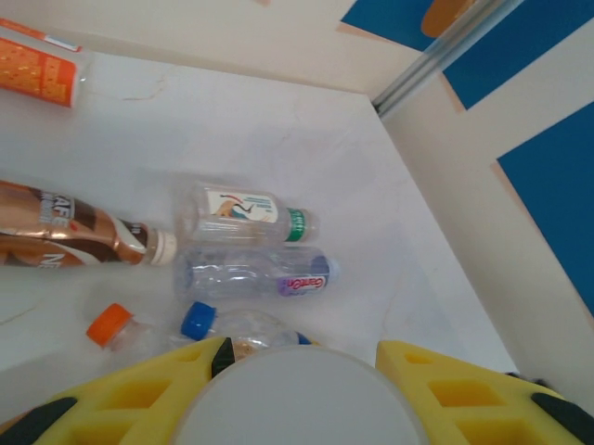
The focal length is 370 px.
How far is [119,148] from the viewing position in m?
0.376

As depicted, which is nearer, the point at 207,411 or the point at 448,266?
the point at 207,411

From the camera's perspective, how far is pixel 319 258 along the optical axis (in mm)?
407

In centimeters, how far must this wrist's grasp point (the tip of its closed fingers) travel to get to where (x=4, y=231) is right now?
24.4

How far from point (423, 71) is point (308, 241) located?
0.497 m

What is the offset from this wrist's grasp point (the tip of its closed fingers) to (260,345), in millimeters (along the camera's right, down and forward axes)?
(-35, 77, 237)

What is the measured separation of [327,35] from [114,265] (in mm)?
454

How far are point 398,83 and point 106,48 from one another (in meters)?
0.560

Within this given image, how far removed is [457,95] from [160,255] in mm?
646

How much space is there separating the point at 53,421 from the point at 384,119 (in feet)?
2.768

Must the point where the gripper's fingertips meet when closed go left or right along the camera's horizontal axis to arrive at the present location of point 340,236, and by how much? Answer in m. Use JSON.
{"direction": "right", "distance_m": 0.058}

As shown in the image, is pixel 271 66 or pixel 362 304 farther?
pixel 271 66

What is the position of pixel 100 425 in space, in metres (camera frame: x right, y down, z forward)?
(-0.032, 0.033, 0.058)

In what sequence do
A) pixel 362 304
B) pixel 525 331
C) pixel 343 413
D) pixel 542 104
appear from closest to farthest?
pixel 343 413 < pixel 362 304 < pixel 542 104 < pixel 525 331

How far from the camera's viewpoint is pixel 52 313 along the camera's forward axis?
0.279 m

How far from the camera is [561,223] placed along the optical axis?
61.1 cm

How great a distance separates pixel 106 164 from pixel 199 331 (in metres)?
0.193

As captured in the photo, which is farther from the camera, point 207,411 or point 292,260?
point 292,260

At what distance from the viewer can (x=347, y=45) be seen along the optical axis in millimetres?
599

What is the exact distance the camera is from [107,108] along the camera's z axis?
0.390 meters

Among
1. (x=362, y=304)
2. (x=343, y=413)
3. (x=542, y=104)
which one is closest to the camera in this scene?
(x=343, y=413)

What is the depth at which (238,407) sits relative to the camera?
0.060 metres

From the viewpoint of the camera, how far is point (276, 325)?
13.56 inches

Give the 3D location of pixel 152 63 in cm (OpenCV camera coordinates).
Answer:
(-18.2, -20.0, 45.6)

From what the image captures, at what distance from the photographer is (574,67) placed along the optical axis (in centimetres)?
57.6

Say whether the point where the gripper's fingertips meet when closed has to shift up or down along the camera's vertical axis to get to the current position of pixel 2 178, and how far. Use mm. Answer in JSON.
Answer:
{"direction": "up", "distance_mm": 71}

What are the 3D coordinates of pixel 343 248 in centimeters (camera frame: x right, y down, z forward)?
(6.4, 3.7, 50.7)
